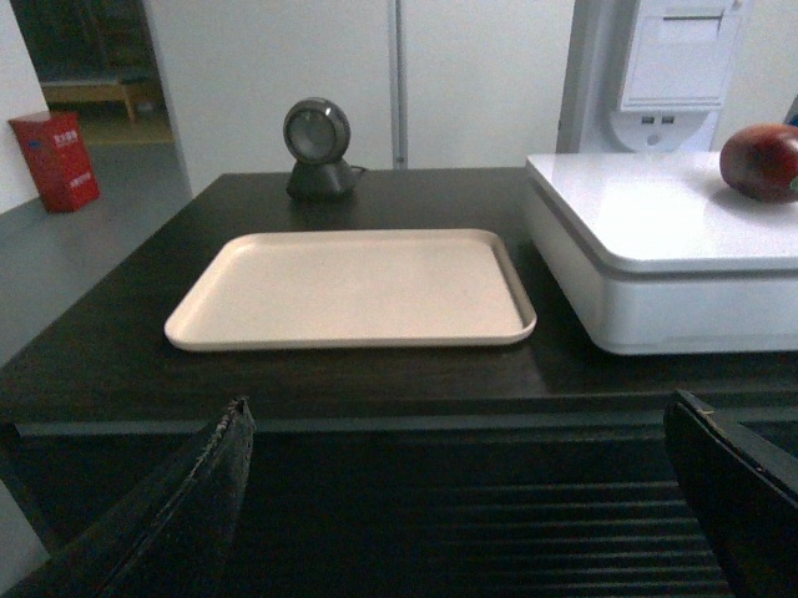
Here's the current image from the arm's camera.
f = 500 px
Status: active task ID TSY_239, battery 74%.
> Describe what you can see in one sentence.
A dark table holds an empty beige tray, a dark round-headed device on a stand, and a white box with a reddish round fruit on top, with black gripper fingers at the lower edges of the view.
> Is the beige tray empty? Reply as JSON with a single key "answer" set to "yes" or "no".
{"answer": "yes"}
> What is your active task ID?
TSY_239
> sideways offset the mango near (763, 163) vs gripper
Tell me briefly.
Looks like 26.5 cm right.
